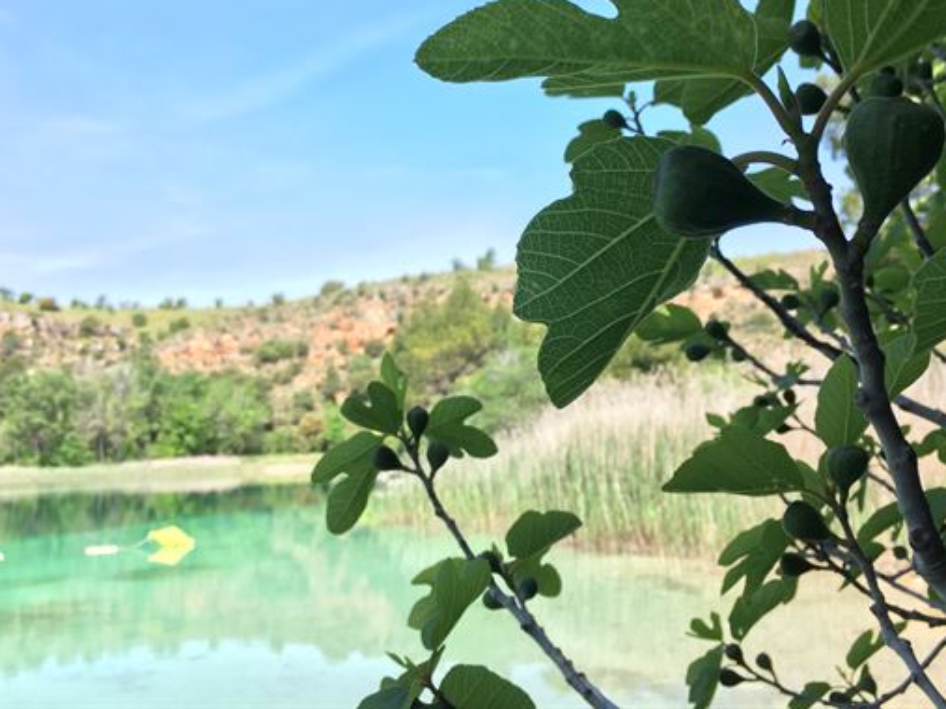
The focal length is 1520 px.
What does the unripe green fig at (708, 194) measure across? Around 2.7 centimeters
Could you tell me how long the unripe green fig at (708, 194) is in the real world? Around 4.2 centimeters
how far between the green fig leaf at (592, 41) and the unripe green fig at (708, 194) Around 6.5 centimeters
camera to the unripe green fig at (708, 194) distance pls Around 46.5 centimeters
